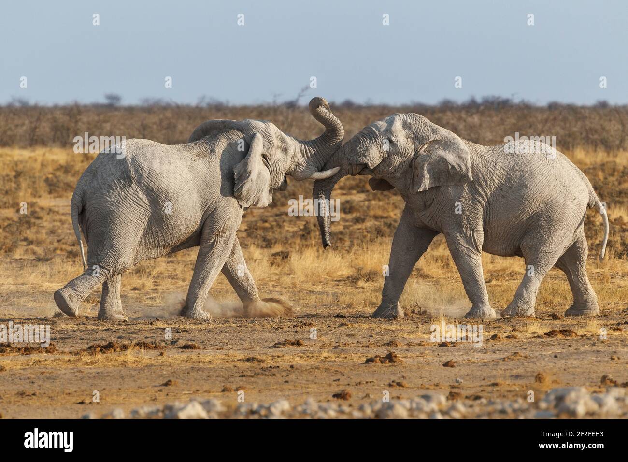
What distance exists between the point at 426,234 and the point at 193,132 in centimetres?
341

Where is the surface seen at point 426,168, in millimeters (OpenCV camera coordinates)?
(1434, -799, 27312)

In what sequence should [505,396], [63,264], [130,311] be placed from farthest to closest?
[63,264]
[130,311]
[505,396]

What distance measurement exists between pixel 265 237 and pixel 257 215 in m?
6.75

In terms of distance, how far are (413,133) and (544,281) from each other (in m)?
7.32

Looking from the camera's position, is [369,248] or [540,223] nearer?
[540,223]

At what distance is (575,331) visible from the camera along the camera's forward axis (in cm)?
2562

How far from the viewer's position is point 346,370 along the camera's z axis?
21.1m

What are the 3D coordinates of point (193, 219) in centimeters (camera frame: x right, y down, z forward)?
(-151, -14, 2678)

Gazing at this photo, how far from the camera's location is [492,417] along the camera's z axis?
1594cm

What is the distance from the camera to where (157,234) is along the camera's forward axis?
26.5 meters

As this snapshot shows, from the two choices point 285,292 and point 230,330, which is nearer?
point 230,330

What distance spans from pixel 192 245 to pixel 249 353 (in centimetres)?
472

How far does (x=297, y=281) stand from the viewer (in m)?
36.1

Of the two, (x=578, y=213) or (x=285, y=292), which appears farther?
(x=285, y=292)

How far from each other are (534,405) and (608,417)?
100cm

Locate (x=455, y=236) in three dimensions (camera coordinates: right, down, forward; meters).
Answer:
(1.80, 0.06, 27.27)

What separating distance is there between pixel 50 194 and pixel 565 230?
98.8 ft

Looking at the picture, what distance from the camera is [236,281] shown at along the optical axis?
1143 inches

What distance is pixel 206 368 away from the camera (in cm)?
2134

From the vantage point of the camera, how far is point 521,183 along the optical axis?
89.7ft

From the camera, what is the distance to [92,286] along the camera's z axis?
26031 millimetres
